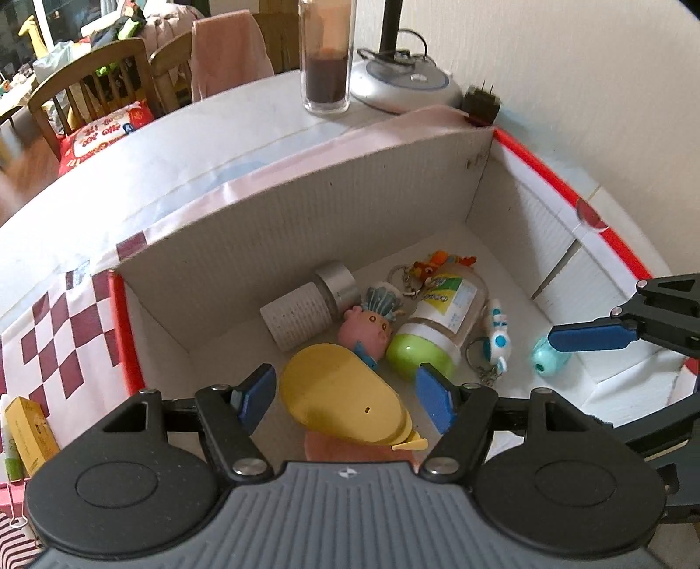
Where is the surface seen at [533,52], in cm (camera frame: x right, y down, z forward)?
(31.5, -40.1, 37.0)

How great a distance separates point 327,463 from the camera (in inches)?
2.27

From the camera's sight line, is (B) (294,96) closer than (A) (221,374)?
No

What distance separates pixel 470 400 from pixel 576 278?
0.171m

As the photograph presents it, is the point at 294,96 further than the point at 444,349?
Yes

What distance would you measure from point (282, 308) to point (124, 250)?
0.194 meters

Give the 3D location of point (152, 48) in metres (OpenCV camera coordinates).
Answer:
(-0.922, -1.162, 1.027)

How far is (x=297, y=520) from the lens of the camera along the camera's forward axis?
43 mm

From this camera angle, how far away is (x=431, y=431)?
19.9cm

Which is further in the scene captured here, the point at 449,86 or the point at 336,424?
the point at 449,86

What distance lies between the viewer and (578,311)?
0.206 metres

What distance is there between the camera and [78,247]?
0.267m

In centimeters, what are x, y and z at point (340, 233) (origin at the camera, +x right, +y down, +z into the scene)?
(-0.3, -3.9, 21.9)

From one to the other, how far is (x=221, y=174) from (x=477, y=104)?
34.3cm

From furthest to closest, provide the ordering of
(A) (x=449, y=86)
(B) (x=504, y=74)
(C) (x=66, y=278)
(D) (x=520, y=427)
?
(B) (x=504, y=74), (A) (x=449, y=86), (C) (x=66, y=278), (D) (x=520, y=427)

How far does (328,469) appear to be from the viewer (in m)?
0.056

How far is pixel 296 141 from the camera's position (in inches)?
13.79

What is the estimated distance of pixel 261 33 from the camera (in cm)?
62.8

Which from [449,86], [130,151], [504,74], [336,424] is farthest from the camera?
[504,74]

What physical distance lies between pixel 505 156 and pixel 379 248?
0.407 ft

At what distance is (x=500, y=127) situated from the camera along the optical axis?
0.404 m

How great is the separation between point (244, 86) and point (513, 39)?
18.17 inches

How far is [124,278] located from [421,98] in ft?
1.333
